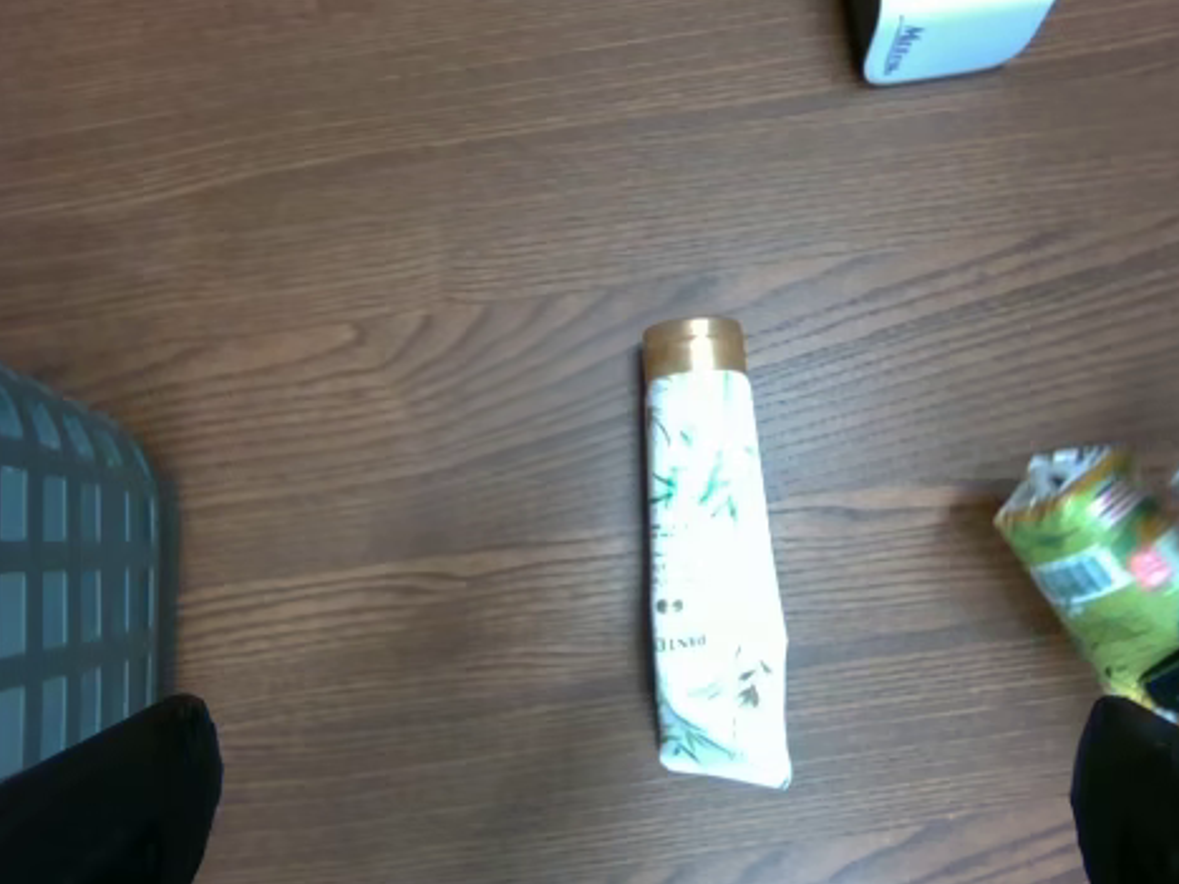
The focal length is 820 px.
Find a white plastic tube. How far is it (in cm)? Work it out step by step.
Location: (714, 580)
Edge pixels: (696, 321), (728, 776)
Apparent span = sqrt((728 - 696)**2 + (776 - 321)**2) = 456 px
True span ~ 20.1 cm
Depth = focal length * true span / apparent span = 820 * 20.1 / 456 = 36.1 cm
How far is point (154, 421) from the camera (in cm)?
40.2
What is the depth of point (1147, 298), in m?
0.42
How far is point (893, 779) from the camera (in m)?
0.39
